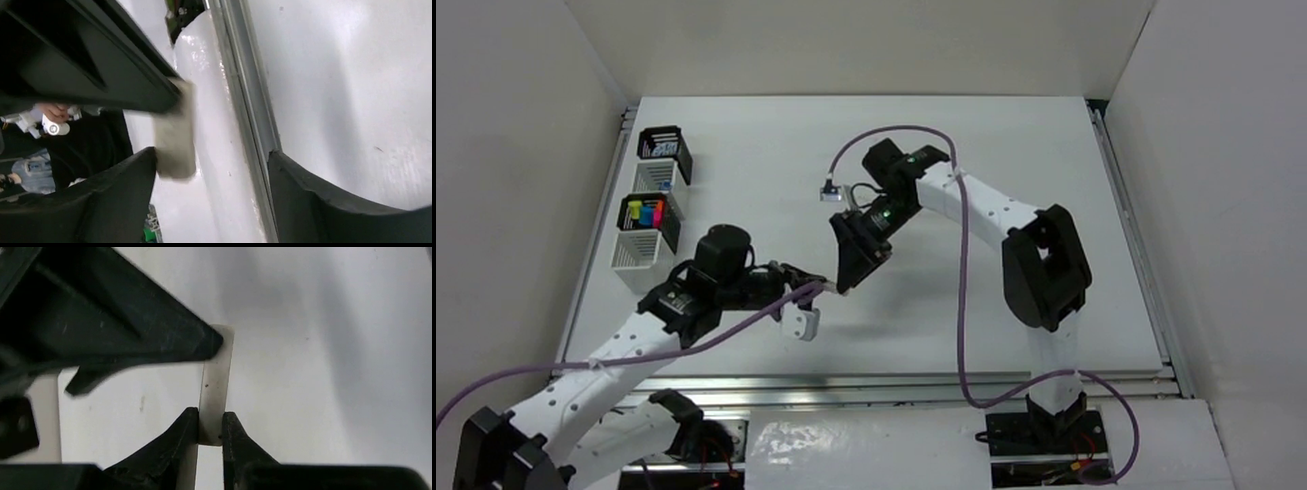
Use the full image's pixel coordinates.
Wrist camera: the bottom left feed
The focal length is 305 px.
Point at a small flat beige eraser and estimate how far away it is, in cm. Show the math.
Pixel: (213, 388)
Edge pixels: (207, 444), (221, 325)
Apparent span = sqrt((221 - 207)^2 + (444 - 325)^2) = 120 px
Physical span ≈ 5.4 cm
Distance = focal length * physical span / apparent span = 305 * 5.4 / 120 = 13.7 cm
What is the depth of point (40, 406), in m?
0.64
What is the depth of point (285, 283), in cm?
30.9
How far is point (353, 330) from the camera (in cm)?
26.2
